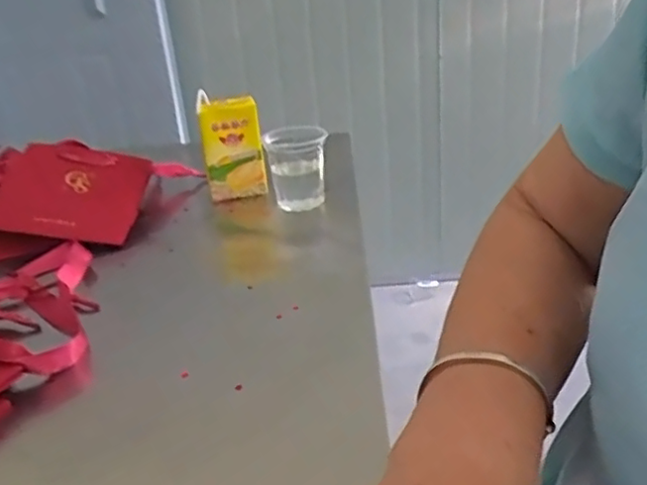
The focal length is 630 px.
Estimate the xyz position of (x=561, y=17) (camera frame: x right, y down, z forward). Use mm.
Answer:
(225, -213, 597)

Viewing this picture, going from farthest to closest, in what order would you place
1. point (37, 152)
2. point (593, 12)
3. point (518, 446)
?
point (37, 152) > point (593, 12) > point (518, 446)

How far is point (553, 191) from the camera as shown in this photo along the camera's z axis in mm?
344

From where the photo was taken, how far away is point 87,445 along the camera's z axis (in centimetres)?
41.4

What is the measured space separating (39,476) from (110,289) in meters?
0.22

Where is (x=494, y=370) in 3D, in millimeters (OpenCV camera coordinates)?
(72, 54, 267)

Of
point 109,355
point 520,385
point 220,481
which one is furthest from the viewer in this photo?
point 109,355

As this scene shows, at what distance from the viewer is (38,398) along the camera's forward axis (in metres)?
0.44

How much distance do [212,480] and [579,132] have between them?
33.3 cm

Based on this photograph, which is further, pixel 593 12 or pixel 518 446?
pixel 593 12

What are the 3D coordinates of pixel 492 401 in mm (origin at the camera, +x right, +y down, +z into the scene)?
(67, 63, 250)

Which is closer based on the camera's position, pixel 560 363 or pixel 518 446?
pixel 518 446

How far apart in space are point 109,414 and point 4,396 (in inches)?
2.71

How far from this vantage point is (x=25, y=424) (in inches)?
16.26

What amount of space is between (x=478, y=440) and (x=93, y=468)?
278mm

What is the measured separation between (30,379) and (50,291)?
122 millimetres

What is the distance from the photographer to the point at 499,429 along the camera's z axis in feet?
0.79

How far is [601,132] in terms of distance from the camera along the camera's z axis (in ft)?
0.96

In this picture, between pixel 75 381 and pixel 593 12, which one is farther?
pixel 593 12

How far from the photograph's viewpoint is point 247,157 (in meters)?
0.73

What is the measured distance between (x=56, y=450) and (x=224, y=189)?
389 mm

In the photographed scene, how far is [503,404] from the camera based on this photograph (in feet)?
0.82

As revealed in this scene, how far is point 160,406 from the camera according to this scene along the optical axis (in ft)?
1.53
